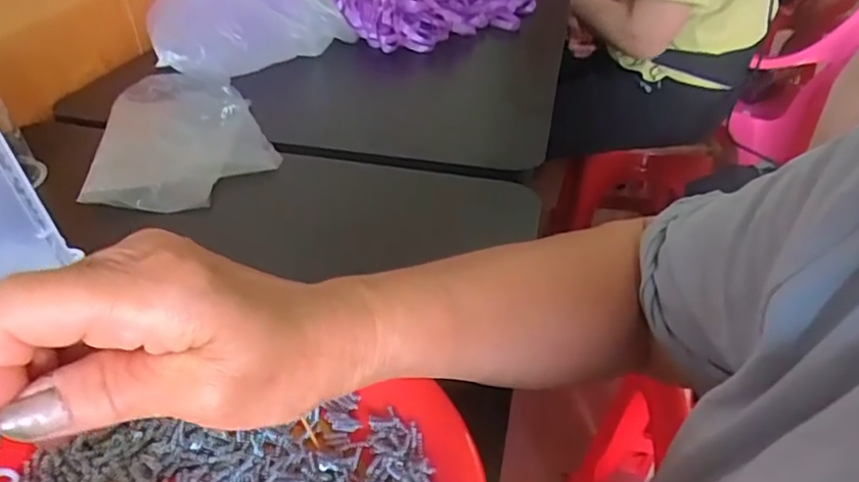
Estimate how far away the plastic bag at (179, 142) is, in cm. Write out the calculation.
Endpoints: (92, 162), (282, 160)
Physical size ≈ 16.9 cm
Size in pixels = sqrt((282 - 92)^2 + (162 - 160)^2) = 190 px
Focal length ≈ 610 px
Distance from the camera = focal length * physical size / size in pixels = 610 * 16.9 / 190 = 54.3 cm
